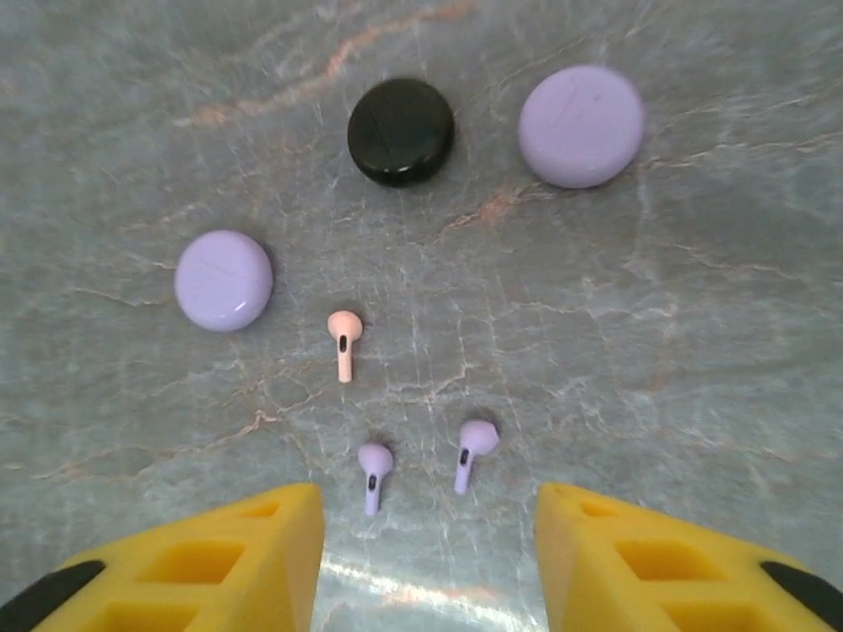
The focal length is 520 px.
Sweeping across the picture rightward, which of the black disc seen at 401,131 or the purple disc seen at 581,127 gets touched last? the purple disc
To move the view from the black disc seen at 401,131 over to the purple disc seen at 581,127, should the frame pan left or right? right
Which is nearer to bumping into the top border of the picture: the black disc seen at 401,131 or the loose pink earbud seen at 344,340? the black disc
